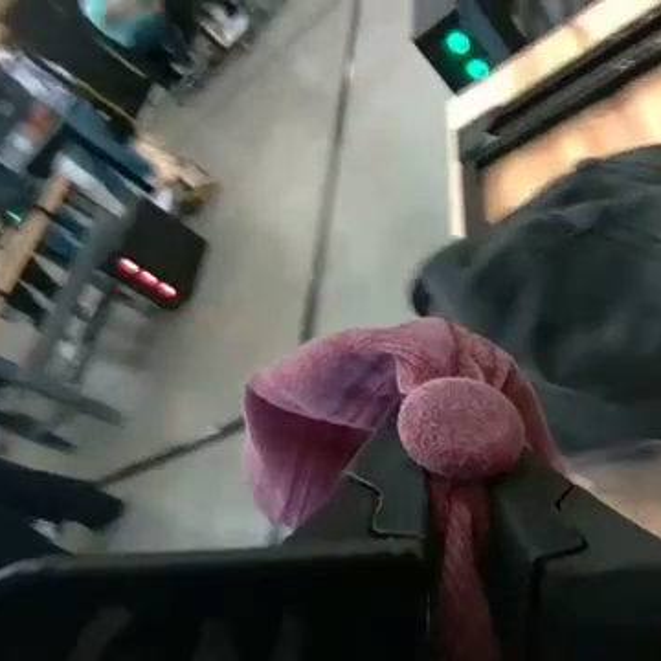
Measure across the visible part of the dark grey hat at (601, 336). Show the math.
True size ≈ 17.8 cm
Opposite edges: (596, 158), (605, 446)
Apparent size = √((605 − 596)² + (446 − 158)²) = 288 px
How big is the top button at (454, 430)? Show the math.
True size ≈ 1.7 cm
Opposite edges: (405, 447), (516, 410)
Apparent size = √((516 − 405)² + (447 − 410)²) = 117 px
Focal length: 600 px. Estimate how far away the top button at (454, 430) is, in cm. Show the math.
Distance = focal length × true size / apparent size = 600 × 1.7 / 117 = 8.7 cm
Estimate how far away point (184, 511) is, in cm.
236.0
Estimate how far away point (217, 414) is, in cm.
254.6
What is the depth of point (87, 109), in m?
3.64
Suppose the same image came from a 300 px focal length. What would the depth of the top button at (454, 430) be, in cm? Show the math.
Distance = focal length × true size / apparent size = 300 × 1.7 / 117 = 4.4 cm
